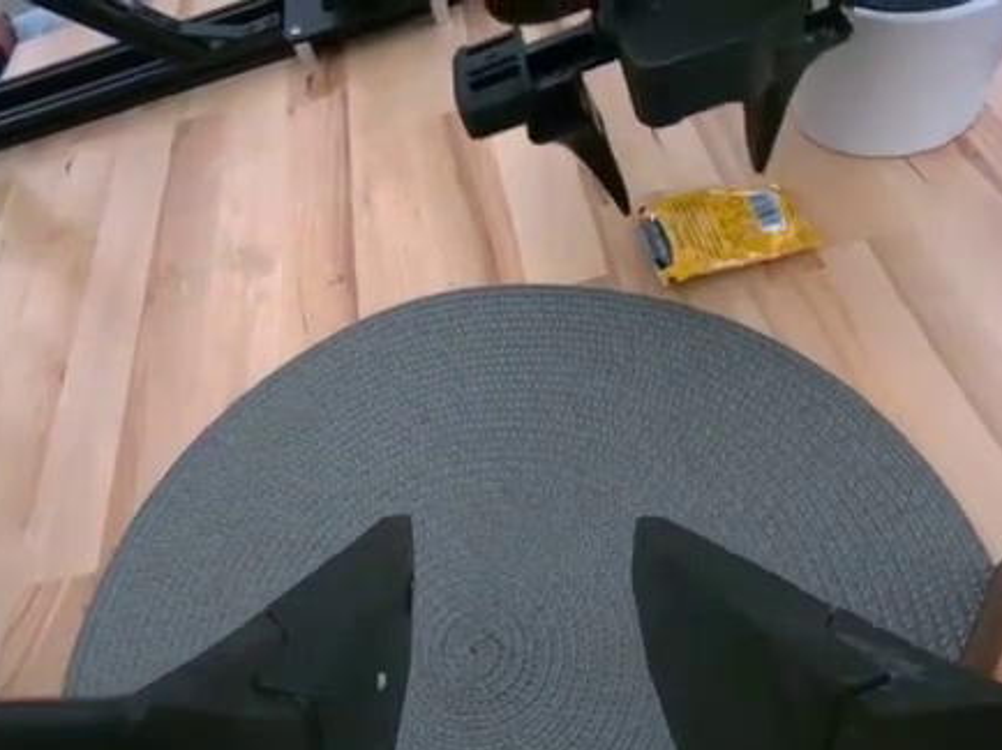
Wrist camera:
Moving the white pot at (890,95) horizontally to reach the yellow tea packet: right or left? left
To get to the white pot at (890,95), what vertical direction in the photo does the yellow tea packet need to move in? up
